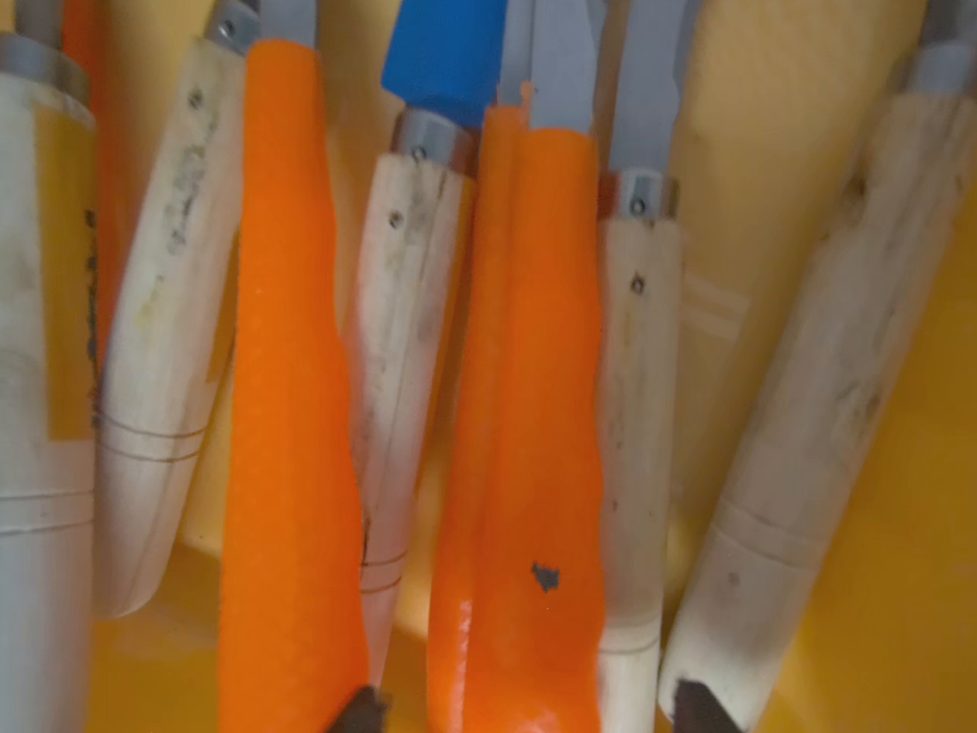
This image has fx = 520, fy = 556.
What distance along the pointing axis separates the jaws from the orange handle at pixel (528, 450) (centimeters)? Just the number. 2.2
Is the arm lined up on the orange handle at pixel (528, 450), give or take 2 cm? No
